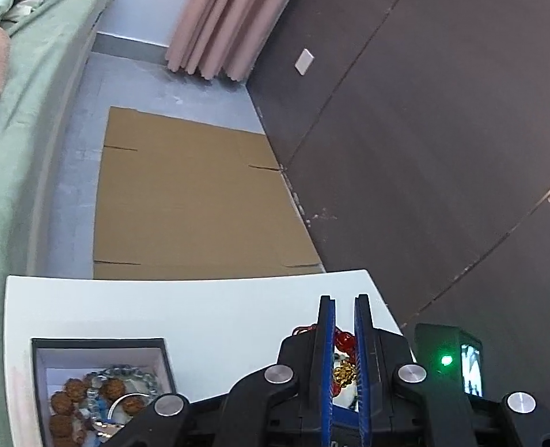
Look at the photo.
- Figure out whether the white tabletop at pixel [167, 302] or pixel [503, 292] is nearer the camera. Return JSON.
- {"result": "white tabletop at pixel [167, 302]"}
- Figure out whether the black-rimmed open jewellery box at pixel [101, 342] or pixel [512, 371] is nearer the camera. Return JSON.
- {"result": "black-rimmed open jewellery box at pixel [101, 342]"}
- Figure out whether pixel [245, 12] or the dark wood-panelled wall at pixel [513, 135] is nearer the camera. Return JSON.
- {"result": "dark wood-panelled wall at pixel [513, 135]"}
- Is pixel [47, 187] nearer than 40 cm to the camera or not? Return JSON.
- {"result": false}
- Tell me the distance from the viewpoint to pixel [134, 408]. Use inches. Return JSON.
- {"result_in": 9.2}
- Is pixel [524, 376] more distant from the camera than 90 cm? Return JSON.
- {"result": false}
